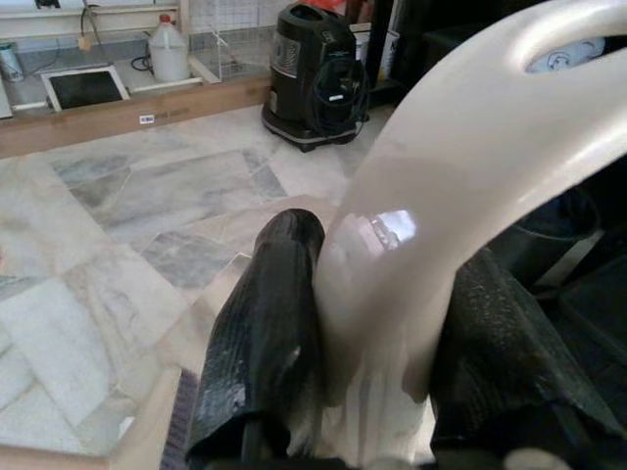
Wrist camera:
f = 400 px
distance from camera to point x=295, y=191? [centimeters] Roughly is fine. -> ~122 cm
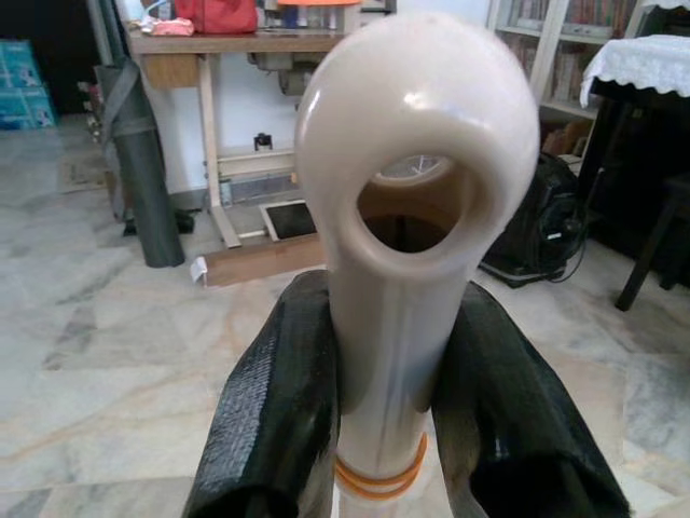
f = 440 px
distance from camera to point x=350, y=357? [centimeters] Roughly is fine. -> ~7 cm
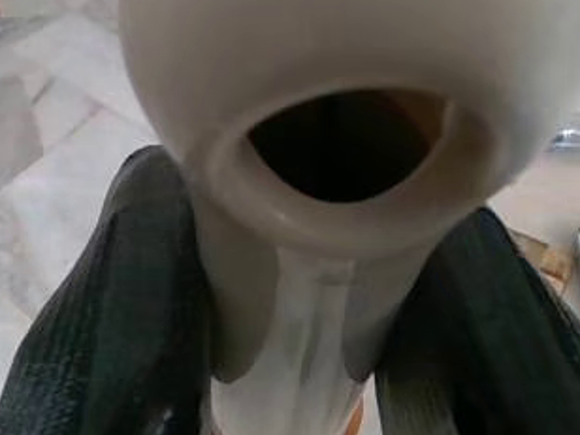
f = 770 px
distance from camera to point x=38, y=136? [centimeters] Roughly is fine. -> ~110 cm
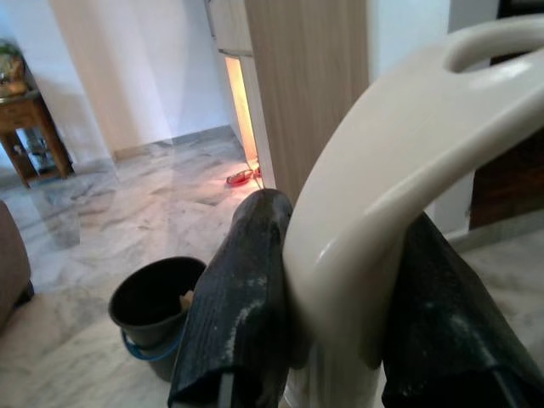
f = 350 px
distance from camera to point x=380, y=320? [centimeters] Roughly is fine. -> ~6 cm
